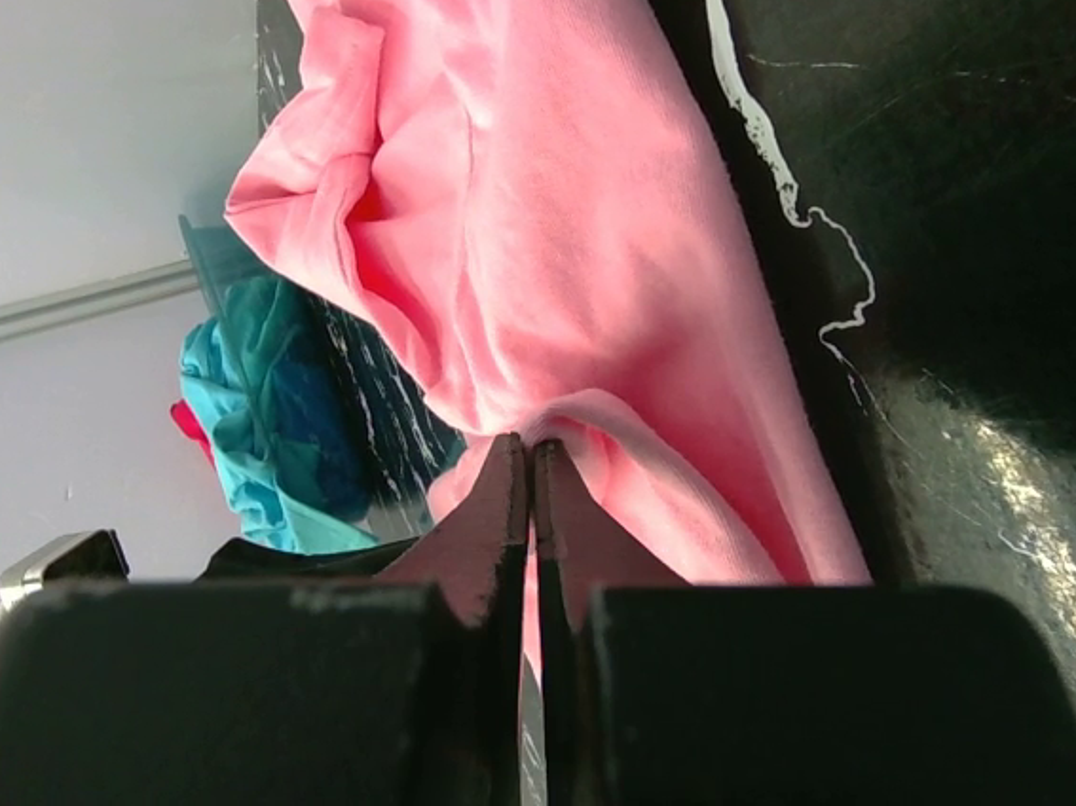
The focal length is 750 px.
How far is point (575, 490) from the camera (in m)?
0.112
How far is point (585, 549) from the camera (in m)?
0.089
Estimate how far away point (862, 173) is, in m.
0.119
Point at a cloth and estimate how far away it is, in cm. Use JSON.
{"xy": [287, 465], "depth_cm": 63.3}
